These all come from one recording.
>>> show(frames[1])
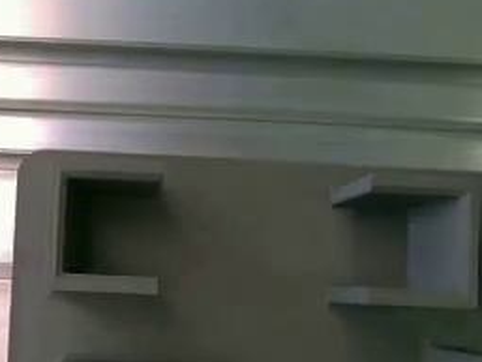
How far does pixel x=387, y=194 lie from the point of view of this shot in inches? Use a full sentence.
The camera depth at pixel x=387, y=194 is 9.2 inches.
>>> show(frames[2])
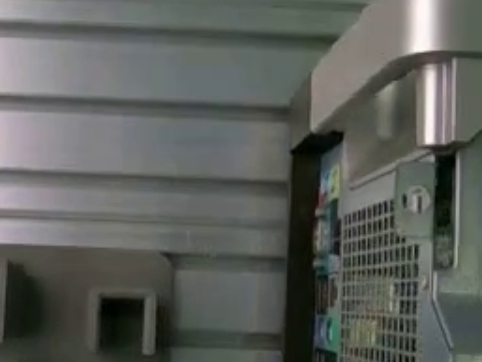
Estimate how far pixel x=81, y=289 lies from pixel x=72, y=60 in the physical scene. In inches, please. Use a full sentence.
The distance of pixel x=72, y=60 from pixel x=81, y=289 is about 4.8 inches.
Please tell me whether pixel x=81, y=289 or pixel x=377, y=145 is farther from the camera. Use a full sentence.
Of pixel x=81, y=289 and pixel x=377, y=145, the more distant from the viewpoint is pixel x=81, y=289.
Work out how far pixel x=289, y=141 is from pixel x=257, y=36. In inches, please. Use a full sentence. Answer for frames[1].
The distance from pixel x=289, y=141 to pixel x=257, y=36 is 1.5 inches.
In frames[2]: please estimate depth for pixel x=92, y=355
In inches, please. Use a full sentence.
Pixel x=92, y=355 has a depth from the camera of 14.3 inches.
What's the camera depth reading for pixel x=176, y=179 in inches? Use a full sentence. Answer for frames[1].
The depth of pixel x=176, y=179 is 10.1 inches.
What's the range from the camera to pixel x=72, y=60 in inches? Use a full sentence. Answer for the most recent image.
The camera depth at pixel x=72, y=60 is 15.5 inches.
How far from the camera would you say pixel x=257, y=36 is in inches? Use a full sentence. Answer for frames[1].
Relative to the camera, pixel x=257, y=36 sits at a depth of 10.8 inches.
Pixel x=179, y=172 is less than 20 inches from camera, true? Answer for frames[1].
yep
